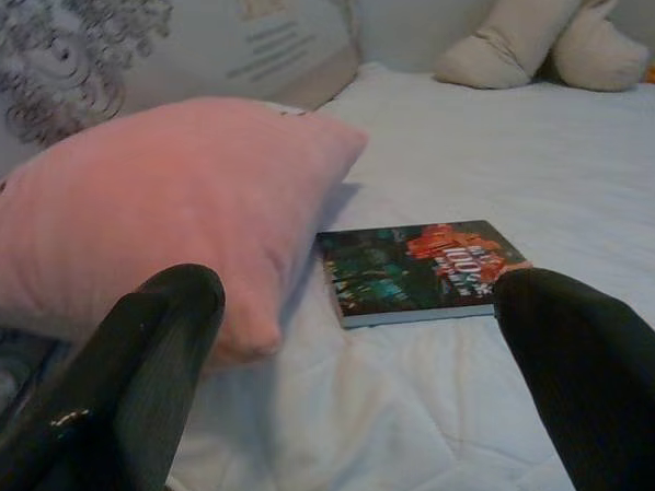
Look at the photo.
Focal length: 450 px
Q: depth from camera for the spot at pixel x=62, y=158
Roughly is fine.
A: Approx. 32 centimetres
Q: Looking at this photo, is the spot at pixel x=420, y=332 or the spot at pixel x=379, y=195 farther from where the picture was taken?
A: The spot at pixel x=379, y=195
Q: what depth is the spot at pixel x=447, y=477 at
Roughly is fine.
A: Approx. 28 centimetres
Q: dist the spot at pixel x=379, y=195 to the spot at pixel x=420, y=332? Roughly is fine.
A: Approx. 25 centimetres
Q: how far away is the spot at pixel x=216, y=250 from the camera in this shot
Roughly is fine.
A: Approx. 27 centimetres
